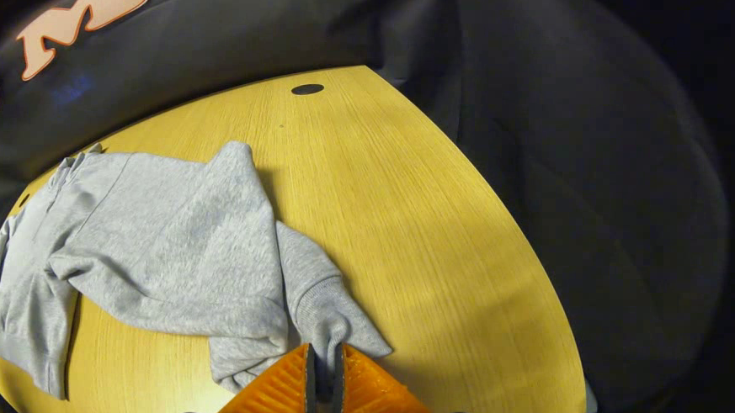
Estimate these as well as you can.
Operator: Range to the surface at (365, 147)?
Robot: 11.2 inches
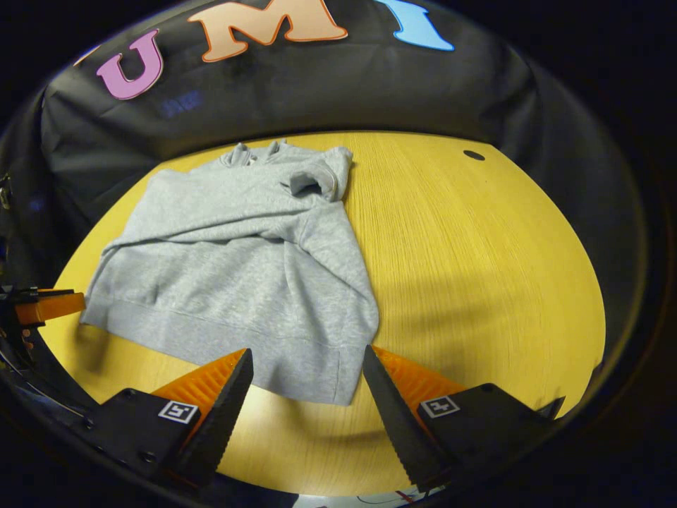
Operator: Range to the surface at (418, 264)?
Robot: 8.7 inches
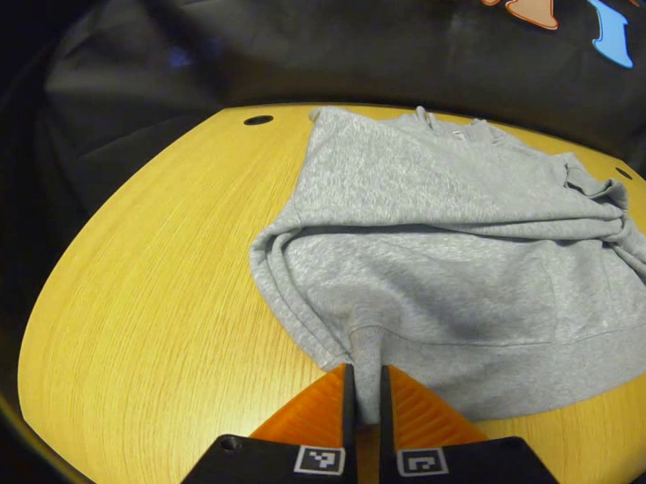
Operator: Range to the surface at (290, 219)?
Robot: 7.7 inches
